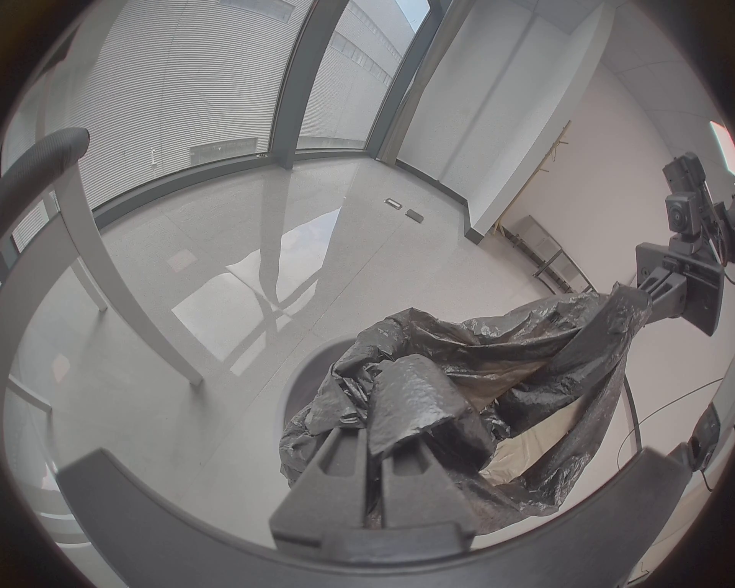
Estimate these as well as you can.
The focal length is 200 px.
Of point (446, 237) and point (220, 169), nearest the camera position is point (220, 169).
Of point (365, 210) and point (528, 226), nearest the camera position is point (365, 210).
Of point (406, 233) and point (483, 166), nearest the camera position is point (406, 233).
